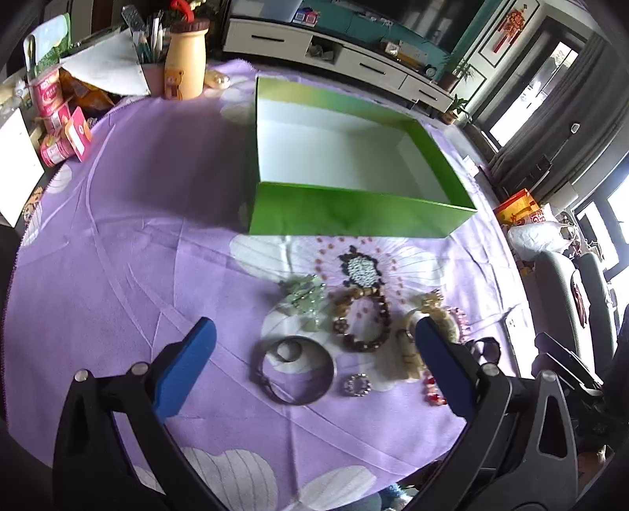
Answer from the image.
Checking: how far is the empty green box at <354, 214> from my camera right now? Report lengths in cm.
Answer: 22.4
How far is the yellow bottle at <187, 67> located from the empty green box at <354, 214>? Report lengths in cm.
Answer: 33.8
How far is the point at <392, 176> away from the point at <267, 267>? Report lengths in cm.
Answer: 24.8
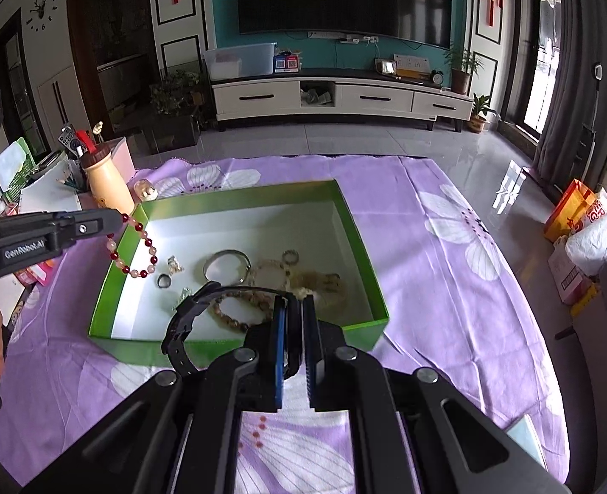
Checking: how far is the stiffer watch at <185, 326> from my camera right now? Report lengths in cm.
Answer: 11.7
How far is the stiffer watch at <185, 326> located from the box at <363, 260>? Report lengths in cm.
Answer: 18.1
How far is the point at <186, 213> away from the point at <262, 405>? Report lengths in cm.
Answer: 32.4
